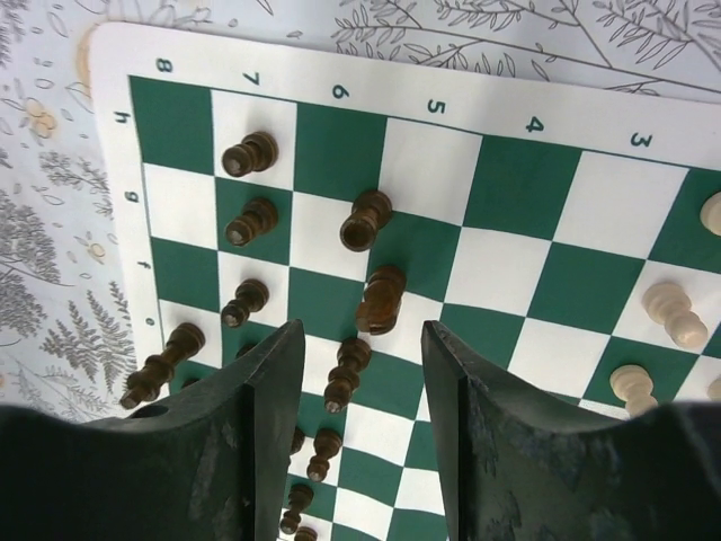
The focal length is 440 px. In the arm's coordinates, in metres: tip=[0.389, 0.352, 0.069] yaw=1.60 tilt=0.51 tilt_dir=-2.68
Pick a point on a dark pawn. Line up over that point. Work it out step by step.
Dark pawn: pixel (251, 293)
Where the gripper would land: (380, 289)
Error right in the image: about -0.065 m
Error up in the image: about -0.015 m
Image right, in the arm's axes = (cos(yaw), sin(yaw)) = (cos(1.60), sin(1.60)) = (-0.029, 1.000)
Image up, in the arm's axes = (-sin(yaw), cos(yaw)) = (-1.000, -0.029)
Move = error right * image right + error up * image up = -0.065 * (-0.029, 1.000) + (-0.015) * (-1.000, -0.029) = (0.017, -0.065) m
New position = tip + move = (0.389, 0.352) + (0.017, -0.065) = (0.406, 0.287) m
Distance to move = sqrt(0.017^2 + (-0.065)^2) = 0.067 m
Lined up before moving (within 0.02 m)? 0.067 >= 0.02, so no
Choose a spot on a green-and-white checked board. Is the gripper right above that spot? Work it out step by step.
Green-and-white checked board: pixel (549, 200)
Where the gripper would land: (380, 289)
Error right in the image: about 0.063 m
Error up in the image: about 0.034 m
Image right, in the arm's axes = (cos(yaw), sin(yaw)) = (cos(1.60), sin(1.60)) = (-0.029, 1.000)
Image up, in the arm's axes = (-sin(yaw), cos(yaw)) = (-1.000, -0.029)
Move = error right * image right + error up * image up = 0.063 * (-0.029, 1.000) + 0.034 * (-1.000, -0.029) = (-0.036, 0.062) m
New position = tip + move = (0.389, 0.352) + (-0.036, 0.062) = (0.353, 0.414) m
Distance to move = sqrt((-0.036)^2 + 0.062^2) = 0.072 m
Lined up (within 0.02 m)? 0.072 >= 0.02, so no
